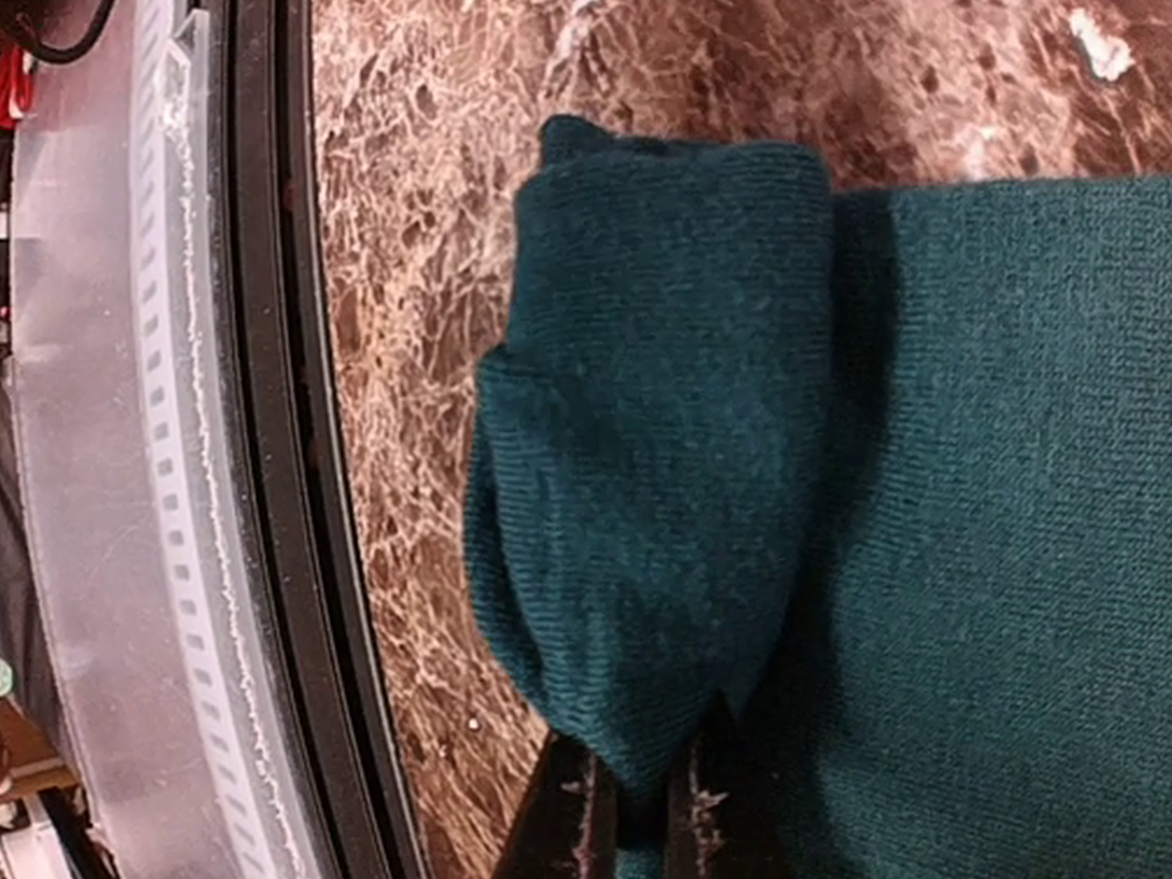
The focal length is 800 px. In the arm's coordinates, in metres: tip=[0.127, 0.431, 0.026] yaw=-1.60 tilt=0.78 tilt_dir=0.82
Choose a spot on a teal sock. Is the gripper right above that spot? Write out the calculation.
Teal sock: at (1077, 524)
Spot straight below the gripper: (734, 682)
Gap right in the image ≈ 0.039 m
Gap up in the image ≈ 0.026 m
Image right, in the arm's axes = (cos(yaw), sin(yaw)) = (cos(-1.60), sin(-1.60)) = (-0.029, -1.000)
Image up, in the arm's axes = (-sin(yaw), cos(yaw)) = (1.000, -0.029)
Move = gap right * image right + gap up * image up = 0.039 * (-0.029, -1.000) + 0.026 * (1.000, -0.029) = (0.025, -0.040) m
New position = tip + move = (0.127, 0.431) + (0.025, -0.040) = (0.152, 0.391) m
Distance to move = sqrt(0.025^2 + (-0.040)^2) = 0.047 m
Lined up (within 0.02 m)? 0.047 >= 0.02, so no
